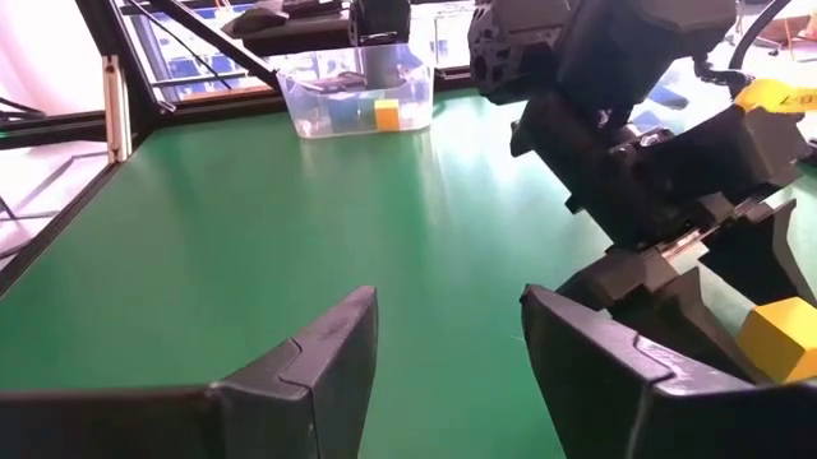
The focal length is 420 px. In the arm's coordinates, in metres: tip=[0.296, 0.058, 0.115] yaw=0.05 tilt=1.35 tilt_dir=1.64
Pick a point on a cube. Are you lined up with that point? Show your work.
Cube: pixel (781, 337)
Where the gripper would land if lowered vertically: below the image
Offset right in the image ≈ 0.170 m
Offset up in the image ≈ 0.069 m
Image right, in the arm's axes = (cos(yaw), sin(yaw)) = (cos(0.05), sin(0.05)) = (0.999, 0.050)
Image up, in the arm's axes = (-sin(yaw), cos(yaw)) = (-0.050, 0.999)
Move = offset right · image right + offset up · image up = 0.170 · (0.999, 0.050) + 0.069 · (-0.050, 0.999) = (0.166, 0.077) m
Goal = tip + move = (0.296, 0.058) + (0.166, 0.077) = (0.462, 0.135) m
Length of the move = √(0.166² + 0.077²) = 0.183 m
Lined up (within 0.02 m)? 0.183 ≥ 0.02, so no
